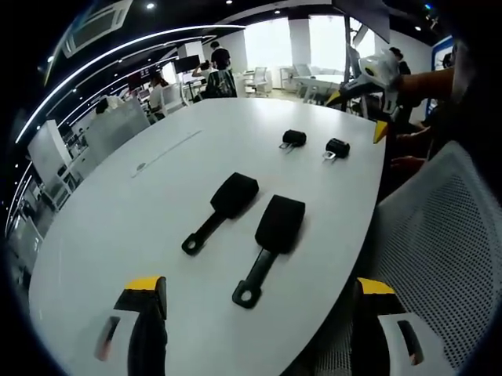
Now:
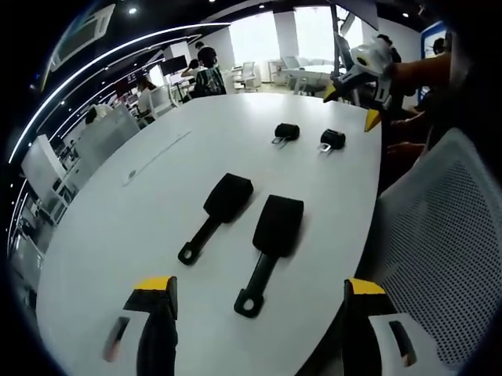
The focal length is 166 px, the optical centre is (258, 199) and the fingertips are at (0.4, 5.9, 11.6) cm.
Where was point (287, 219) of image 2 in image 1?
[289, 219]
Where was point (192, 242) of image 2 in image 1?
[197, 234]
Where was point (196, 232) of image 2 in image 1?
[201, 224]
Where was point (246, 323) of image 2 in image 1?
[243, 314]
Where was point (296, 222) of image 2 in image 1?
[297, 223]
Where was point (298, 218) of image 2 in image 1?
[299, 219]
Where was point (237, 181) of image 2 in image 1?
[244, 180]
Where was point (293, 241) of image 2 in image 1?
[294, 239]
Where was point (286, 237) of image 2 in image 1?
[286, 235]
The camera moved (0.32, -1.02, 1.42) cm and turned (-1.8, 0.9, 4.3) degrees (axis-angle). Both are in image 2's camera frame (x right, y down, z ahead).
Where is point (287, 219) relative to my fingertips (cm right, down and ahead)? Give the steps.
Same point in image 1: (289, 219)
Lens distortion: small
Without the rotation = (289, 219) rotated by (1.8, -0.9, -4.3) degrees = (287, 211)
Shift in y = 211 − 219 = -8 px, too small to triangulate
Depth by eye ≈ 19.5 cm
Right of the camera ≈ 3.5 cm
Down from the camera ≈ 2.5 cm
From the fingertips = (right, down, depth) − fingertips = (3.5, 2.5, 19.5) − (0.4, 5.9, 11.6) = (3.1, -3.4, 7.9) cm
Between the fingers? no
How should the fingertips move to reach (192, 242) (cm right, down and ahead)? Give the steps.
Same point in image 1: (197, 234)
Lens distortion: small
Without the rotation = (197, 234) rotated by (1.8, -0.9, -4.3) degrees = (197, 233)
Shift in y = 233 − 242 = -9 px, too small to triangulate
Depth by eye ≈ 21.9 cm
Right of the camera ≈ -9.4 cm
Down from the camera ≈ 6.2 cm
From the fingertips = (right, down, depth) − fingertips = (-9.4, 6.2, 21.9) − (0.4, 5.9, 11.6) = (-9.8, 0.3, 10.3) cm
Between the fingers? no
